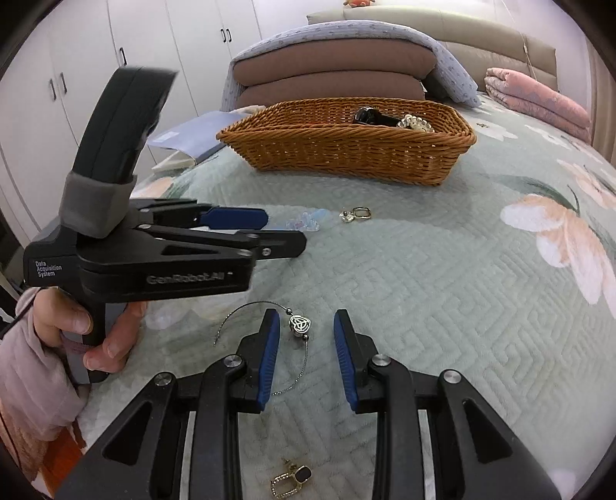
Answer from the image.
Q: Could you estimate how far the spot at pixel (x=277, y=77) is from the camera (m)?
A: 0.58 m.
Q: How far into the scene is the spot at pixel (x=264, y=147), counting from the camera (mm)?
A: Looks like 240 mm.
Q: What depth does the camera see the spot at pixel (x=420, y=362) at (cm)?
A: 10 cm or so.
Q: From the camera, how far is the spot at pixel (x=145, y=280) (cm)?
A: It's about 8 cm away.
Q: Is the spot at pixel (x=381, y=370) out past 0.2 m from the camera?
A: No
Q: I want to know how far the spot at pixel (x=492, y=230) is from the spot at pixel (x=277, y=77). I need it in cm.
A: Roughly 73 cm in a straight line.
